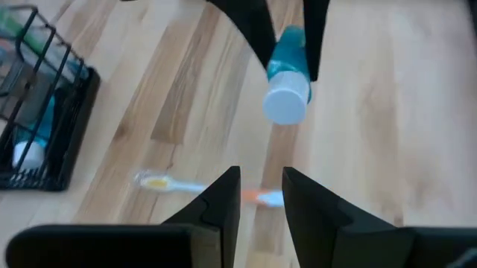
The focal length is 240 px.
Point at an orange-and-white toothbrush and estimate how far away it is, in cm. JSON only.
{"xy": [158, 182], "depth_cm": 24.8}
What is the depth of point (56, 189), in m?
0.24
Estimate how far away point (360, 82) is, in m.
0.28
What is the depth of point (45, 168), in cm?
24.3
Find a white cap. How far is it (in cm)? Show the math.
Pixel: (285, 100)
Opposite edges: (281, 123), (291, 71)
Size in pixels = sqrt((291 - 281)**2 + (123 - 71)**2) = 53 px
Physical size ~ 2.9 cm
Depth = focal length * physical size / size in pixels = 240 * 2.9 / 53 = 13.1 cm
